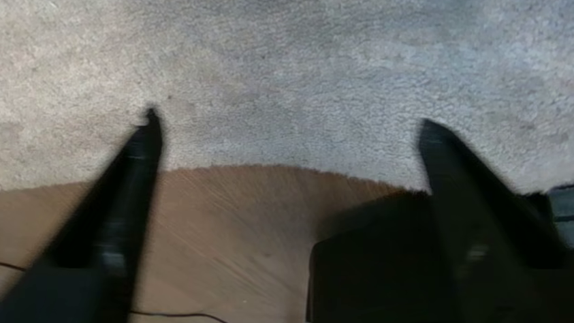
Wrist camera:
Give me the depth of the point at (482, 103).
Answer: 33.3 centimeters
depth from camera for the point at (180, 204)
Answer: 55.2 centimeters
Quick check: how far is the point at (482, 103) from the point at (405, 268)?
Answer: 23.6 centimeters
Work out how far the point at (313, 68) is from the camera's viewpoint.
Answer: 33.6 centimeters
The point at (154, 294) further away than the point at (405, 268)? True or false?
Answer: true
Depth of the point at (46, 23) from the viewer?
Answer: 29.7 centimeters
